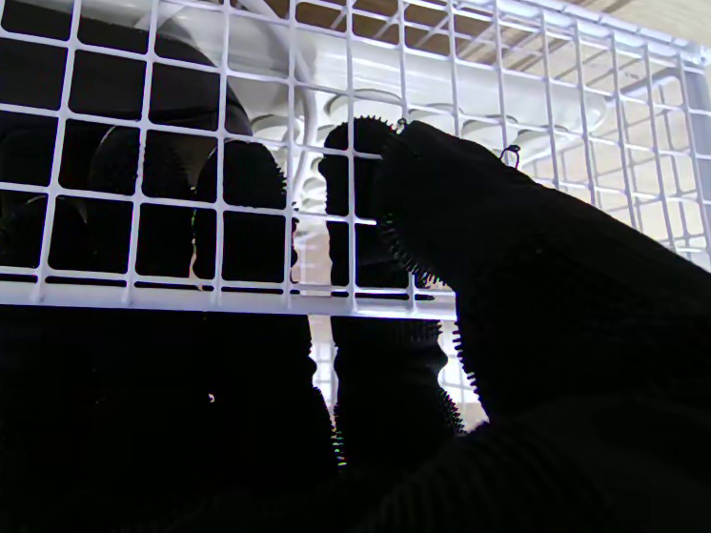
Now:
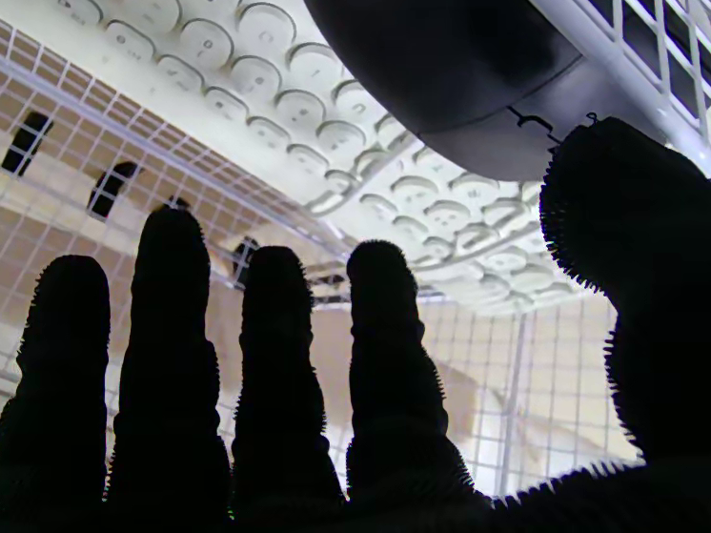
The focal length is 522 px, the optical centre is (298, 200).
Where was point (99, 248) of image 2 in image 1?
hidden
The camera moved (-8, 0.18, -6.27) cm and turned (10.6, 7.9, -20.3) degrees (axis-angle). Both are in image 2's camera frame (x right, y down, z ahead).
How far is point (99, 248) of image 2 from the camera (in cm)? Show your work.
In image 1: hidden, so can't triangulate
Depth: about 44.3 cm
